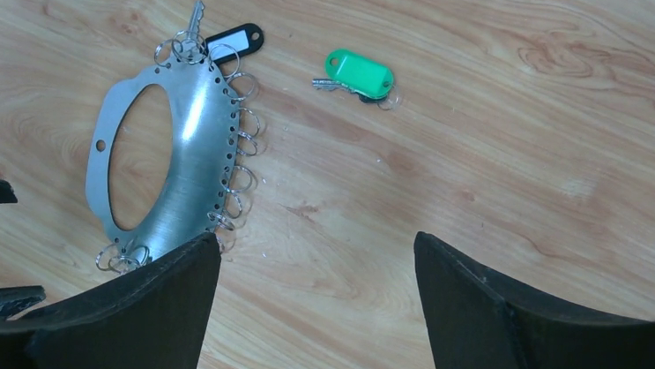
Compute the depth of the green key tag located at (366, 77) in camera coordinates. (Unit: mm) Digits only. 252
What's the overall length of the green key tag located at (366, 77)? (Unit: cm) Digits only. 4.8
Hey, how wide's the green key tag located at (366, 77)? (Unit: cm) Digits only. 2.2
